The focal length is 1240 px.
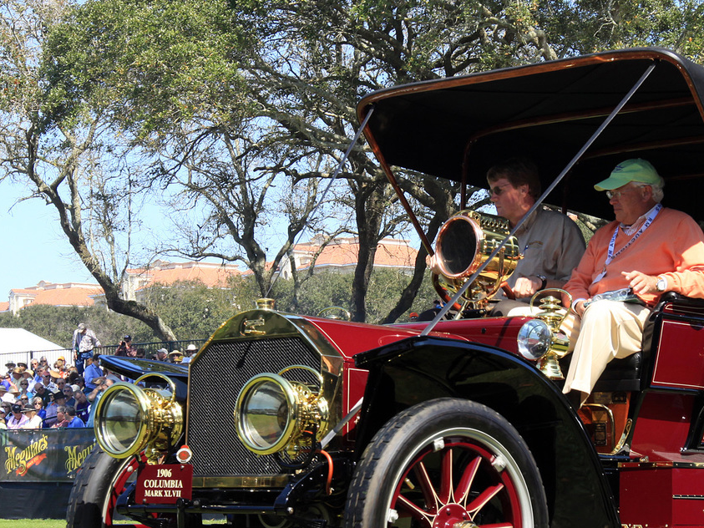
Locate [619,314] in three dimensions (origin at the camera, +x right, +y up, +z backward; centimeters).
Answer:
(122, -23, -560)

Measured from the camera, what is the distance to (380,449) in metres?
4.57

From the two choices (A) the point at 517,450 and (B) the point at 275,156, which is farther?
(B) the point at 275,156

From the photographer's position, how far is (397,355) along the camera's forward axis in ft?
15.8

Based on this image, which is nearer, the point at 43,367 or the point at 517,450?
the point at 517,450

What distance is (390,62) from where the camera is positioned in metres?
24.2

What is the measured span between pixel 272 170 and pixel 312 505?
2264cm

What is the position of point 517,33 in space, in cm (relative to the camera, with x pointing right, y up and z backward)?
(294, 408, -2205)

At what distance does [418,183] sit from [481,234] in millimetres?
16720

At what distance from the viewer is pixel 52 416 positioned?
20850 millimetres

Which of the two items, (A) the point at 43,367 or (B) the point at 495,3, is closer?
(B) the point at 495,3

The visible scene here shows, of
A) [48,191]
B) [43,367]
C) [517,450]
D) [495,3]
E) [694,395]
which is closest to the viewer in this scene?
[517,450]

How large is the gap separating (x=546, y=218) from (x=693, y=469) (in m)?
1.78

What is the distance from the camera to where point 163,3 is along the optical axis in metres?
23.6

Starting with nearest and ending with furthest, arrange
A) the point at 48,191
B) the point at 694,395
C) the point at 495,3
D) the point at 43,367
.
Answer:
the point at 694,395 → the point at 495,3 → the point at 43,367 → the point at 48,191

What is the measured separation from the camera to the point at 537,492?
16.3 ft

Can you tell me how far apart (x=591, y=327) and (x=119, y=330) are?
75719 mm

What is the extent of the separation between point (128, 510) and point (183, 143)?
19.8 metres

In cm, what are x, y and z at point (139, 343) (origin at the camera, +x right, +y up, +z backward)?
(-419, -158, -2476)

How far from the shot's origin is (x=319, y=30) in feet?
78.1

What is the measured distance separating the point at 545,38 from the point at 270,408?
18.4 m

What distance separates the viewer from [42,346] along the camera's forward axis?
48.5m

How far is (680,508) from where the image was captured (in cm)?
556
